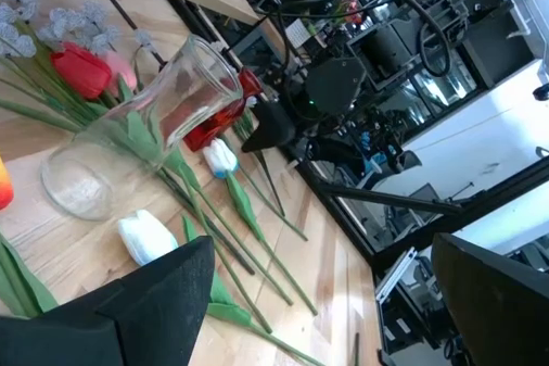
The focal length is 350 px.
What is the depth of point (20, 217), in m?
0.21
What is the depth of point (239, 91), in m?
0.22
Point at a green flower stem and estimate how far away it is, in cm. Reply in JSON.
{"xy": [238, 239], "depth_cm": 39.9}
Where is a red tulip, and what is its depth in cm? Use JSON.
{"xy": [83, 70], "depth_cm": 28.9}
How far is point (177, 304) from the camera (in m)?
0.08
